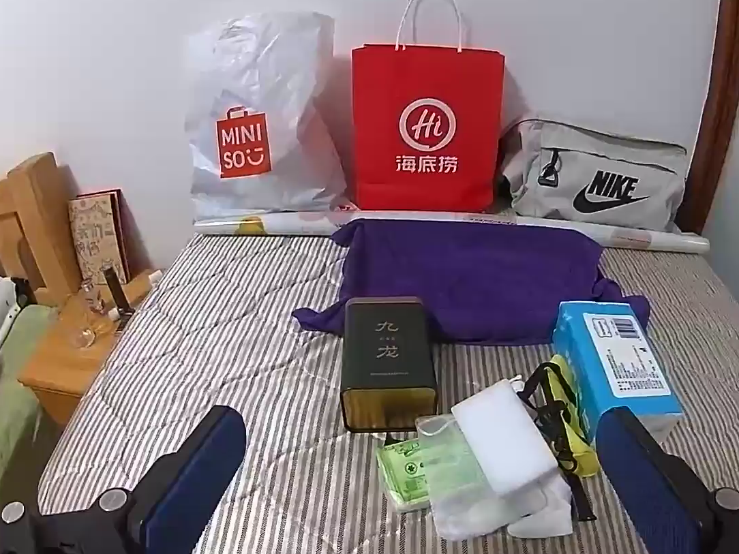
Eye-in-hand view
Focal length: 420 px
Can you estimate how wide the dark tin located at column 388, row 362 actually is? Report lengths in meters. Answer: 0.079
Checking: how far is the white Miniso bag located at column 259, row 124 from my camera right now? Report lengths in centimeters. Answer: 53.2
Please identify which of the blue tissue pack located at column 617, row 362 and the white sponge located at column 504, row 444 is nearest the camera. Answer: white sponge
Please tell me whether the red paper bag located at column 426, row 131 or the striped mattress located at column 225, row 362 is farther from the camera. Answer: red paper bag
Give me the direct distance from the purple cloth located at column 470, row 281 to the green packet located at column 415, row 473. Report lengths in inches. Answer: 11.7
